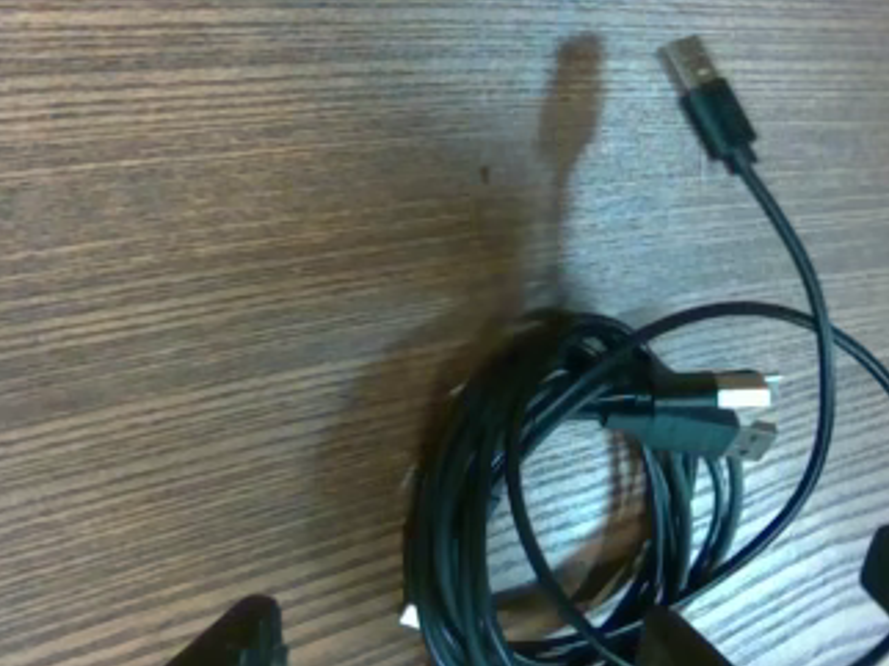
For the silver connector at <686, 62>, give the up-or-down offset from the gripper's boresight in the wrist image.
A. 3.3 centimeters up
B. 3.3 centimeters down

A. 3.3 centimeters up

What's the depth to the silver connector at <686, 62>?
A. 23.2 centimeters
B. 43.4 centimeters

A. 23.2 centimeters

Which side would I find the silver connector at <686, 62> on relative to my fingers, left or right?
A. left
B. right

B. right

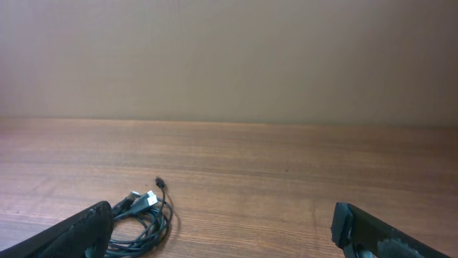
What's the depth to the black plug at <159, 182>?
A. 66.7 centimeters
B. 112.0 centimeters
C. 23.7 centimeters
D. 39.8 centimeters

D. 39.8 centimeters

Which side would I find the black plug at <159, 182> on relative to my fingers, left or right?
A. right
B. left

B. left

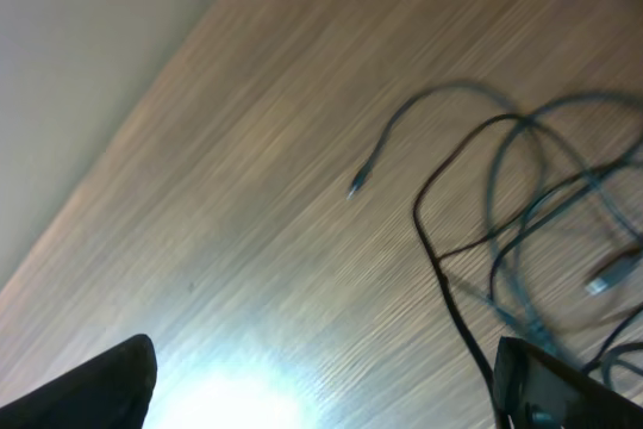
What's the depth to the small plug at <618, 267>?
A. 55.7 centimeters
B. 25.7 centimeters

B. 25.7 centimeters

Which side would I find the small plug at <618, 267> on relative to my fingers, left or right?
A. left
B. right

B. right

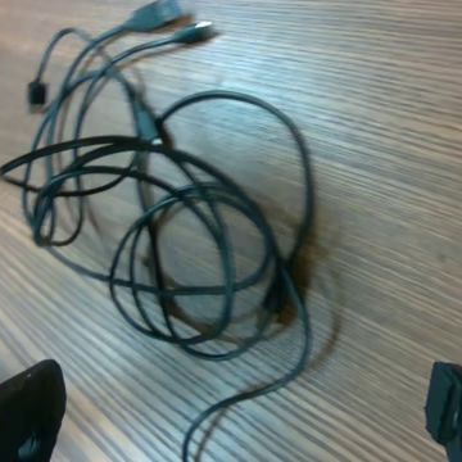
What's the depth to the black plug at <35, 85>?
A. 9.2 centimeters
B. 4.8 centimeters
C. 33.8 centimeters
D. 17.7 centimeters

C. 33.8 centimeters

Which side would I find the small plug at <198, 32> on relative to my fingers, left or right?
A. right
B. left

B. left

